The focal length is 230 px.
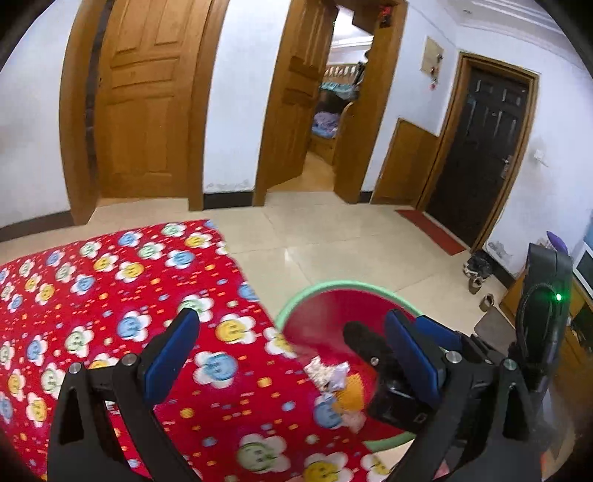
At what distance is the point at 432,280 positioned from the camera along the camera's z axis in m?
1.299

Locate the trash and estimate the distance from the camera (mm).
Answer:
(334, 375), 405 mm

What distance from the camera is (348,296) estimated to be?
0.337 metres

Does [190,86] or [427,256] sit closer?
[190,86]

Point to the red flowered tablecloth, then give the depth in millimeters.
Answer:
[129,297], 206 millimeters

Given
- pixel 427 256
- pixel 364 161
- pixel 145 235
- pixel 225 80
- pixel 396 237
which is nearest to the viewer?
pixel 145 235

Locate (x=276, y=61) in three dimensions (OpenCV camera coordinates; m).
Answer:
(-0.113, -1.074, 1.051)

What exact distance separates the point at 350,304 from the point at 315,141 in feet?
11.229

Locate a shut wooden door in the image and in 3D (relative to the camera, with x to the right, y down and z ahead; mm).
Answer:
(144, 110), at (-1010, -876, 1086)

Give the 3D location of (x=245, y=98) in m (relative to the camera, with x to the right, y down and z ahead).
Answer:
(-0.295, -0.842, 1.140)

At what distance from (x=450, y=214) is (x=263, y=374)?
2.589 m

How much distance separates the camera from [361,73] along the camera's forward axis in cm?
256.4

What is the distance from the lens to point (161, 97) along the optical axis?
1076mm

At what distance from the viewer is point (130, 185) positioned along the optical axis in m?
1.337

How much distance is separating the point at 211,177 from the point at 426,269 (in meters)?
1.566

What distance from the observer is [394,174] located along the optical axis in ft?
6.644

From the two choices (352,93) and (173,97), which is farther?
(352,93)

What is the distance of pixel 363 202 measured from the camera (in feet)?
6.915

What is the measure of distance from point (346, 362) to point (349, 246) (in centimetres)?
105.2

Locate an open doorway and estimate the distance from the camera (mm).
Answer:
(326, 122), 3541 mm

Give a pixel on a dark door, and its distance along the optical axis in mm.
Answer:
(479, 159), 1658 mm

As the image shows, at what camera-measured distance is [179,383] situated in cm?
14.9
